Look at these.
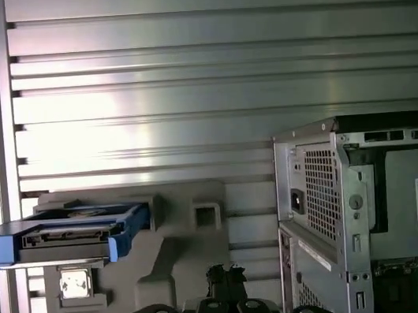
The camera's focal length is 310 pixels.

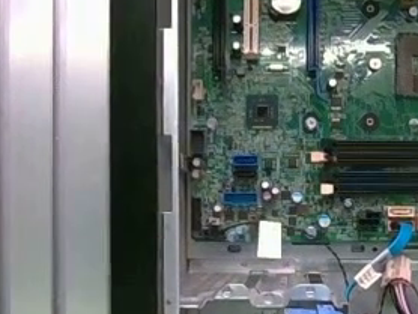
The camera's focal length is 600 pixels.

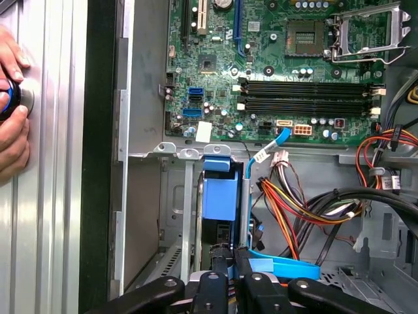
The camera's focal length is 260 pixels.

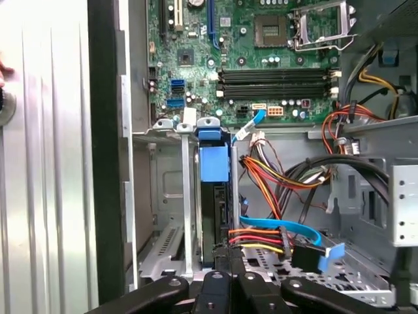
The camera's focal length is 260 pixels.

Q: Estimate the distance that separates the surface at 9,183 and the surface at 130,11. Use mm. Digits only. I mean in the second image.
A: 228
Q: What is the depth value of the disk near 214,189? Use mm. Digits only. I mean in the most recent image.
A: 203
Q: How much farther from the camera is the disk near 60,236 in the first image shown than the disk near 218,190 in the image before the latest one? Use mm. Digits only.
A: 45
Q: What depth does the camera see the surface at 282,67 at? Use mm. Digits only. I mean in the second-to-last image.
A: 298
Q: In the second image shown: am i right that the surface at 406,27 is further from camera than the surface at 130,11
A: Yep.
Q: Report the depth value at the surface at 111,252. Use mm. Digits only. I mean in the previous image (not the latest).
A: 164
